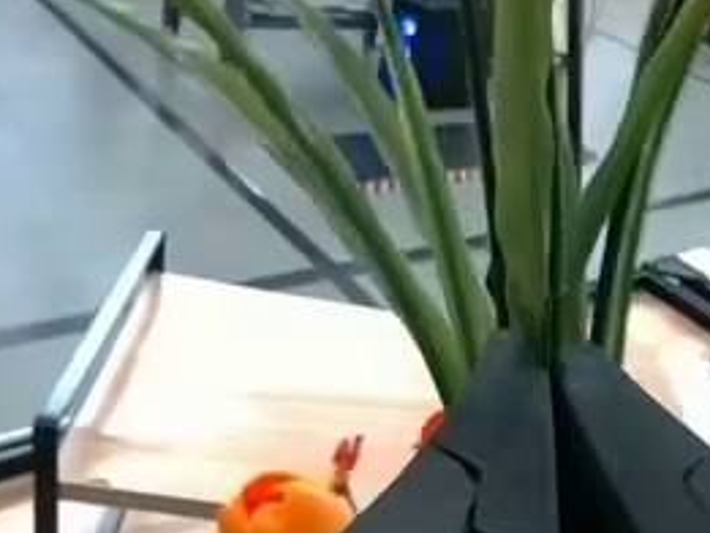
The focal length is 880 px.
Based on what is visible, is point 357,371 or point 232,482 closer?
point 232,482

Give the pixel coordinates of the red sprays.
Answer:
(526,316)

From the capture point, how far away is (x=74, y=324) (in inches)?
91.16

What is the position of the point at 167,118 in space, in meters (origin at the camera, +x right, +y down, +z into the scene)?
(-0.721, -0.583, 3.541)

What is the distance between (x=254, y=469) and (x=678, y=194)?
3456mm

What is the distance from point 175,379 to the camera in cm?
51.5

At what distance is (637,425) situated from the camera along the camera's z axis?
78 mm

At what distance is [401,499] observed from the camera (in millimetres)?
67

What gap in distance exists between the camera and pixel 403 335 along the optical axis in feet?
1.95

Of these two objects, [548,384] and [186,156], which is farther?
[186,156]

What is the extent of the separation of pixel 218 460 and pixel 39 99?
3299 mm

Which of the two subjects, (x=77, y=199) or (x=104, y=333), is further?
(x=77, y=199)

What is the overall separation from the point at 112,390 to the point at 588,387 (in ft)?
1.44

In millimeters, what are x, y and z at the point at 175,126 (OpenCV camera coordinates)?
(-682, -546, 3504)

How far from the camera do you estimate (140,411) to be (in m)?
0.49

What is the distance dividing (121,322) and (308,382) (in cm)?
11.4

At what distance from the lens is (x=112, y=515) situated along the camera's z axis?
0.62m

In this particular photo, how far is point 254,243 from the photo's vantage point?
9.258 feet
